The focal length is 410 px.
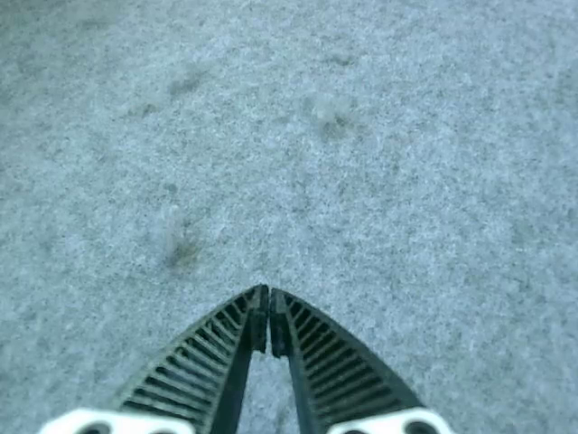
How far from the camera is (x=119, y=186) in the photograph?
0.198m

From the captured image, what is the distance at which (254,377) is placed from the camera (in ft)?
0.483

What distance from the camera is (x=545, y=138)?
7.33 inches

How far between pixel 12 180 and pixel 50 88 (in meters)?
0.066

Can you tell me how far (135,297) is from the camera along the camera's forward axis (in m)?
0.167

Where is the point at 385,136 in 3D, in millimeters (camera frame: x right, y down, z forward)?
(42, -39, 196)

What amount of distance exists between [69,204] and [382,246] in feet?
0.483

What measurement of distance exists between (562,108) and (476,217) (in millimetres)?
77

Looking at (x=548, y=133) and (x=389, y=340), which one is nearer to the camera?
(x=389, y=340)

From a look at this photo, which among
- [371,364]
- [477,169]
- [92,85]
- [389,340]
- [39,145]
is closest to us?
[371,364]

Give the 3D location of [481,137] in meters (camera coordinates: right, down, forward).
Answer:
(0.085, -0.037, 0.190)

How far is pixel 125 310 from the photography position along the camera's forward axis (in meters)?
0.165

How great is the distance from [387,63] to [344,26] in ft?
0.135

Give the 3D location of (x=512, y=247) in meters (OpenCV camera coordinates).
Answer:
(0.084, 0.012, 0.162)

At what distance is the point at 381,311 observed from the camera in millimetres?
154

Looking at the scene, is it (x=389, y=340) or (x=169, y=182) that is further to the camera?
(x=169, y=182)

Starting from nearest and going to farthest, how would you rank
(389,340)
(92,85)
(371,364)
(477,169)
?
1. (371,364)
2. (389,340)
3. (477,169)
4. (92,85)

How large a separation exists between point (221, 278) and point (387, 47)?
0.515ft

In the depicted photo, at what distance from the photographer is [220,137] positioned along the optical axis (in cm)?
20.7

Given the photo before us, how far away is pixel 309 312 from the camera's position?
116 mm

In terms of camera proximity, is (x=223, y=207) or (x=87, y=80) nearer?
(x=223, y=207)

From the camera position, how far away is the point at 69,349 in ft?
0.522

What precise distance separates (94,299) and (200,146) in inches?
3.39
